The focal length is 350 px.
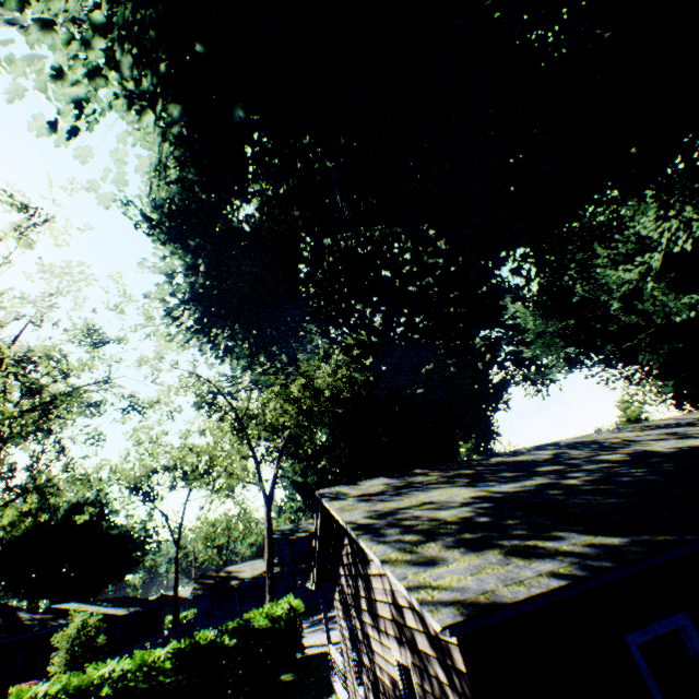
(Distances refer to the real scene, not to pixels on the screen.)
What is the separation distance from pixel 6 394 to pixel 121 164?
55.9 feet

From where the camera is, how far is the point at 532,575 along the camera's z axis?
3.39 m

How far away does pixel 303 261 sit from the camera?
1131cm

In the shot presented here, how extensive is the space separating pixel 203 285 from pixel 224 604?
167 ft

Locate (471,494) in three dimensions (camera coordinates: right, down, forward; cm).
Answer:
(231, 275, 663)

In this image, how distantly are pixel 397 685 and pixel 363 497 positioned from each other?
313 cm

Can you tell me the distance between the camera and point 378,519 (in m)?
5.98

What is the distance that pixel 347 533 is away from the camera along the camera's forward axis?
29.1 ft

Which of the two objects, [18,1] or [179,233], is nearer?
[18,1]

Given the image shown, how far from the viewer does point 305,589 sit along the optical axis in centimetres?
4134

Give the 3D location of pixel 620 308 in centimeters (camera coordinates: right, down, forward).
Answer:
(1938, -292, 2495)

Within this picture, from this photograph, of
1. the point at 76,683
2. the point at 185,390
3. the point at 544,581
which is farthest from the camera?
the point at 185,390

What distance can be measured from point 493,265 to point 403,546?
5.07 metres

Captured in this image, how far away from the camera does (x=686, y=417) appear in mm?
11953

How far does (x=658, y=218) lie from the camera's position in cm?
2298

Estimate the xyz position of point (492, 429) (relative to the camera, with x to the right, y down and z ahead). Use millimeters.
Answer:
(18237, 10271, 44719)

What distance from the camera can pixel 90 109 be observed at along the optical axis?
6277 mm

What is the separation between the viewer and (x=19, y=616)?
10906mm

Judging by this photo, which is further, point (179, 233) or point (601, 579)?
point (179, 233)

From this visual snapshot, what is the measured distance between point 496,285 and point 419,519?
4.18m

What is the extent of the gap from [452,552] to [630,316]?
27481mm

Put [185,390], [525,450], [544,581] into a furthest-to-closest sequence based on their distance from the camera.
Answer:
[185,390] > [525,450] > [544,581]
